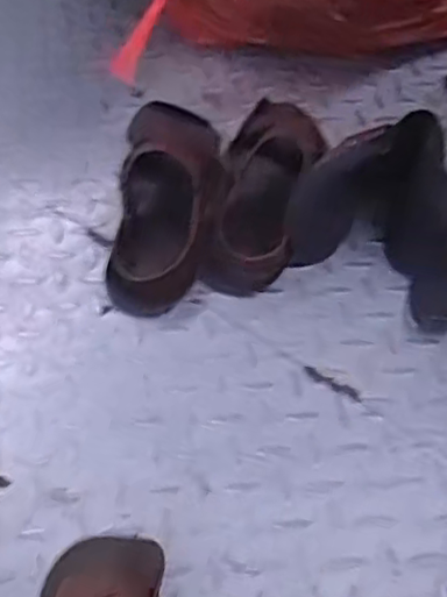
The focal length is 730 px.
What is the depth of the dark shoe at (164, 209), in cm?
69.0
